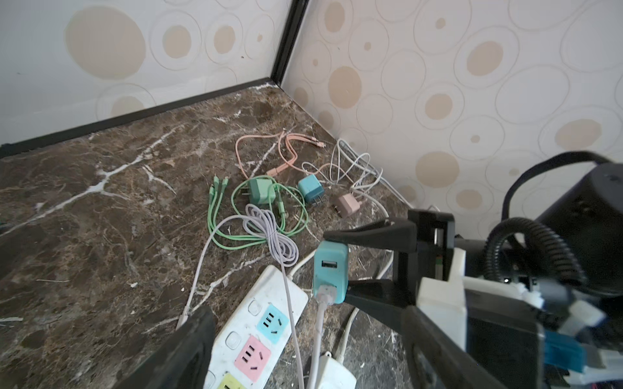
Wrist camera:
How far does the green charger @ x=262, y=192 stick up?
It's 2.7 centimetres tall.
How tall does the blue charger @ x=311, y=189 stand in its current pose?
It stands 3.5 centimetres high.
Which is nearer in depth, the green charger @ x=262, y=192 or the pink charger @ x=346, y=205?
The green charger, by the look of it.
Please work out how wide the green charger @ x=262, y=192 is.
Looks like 4.5 centimetres.
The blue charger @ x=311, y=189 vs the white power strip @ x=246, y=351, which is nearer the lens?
The white power strip, I think.
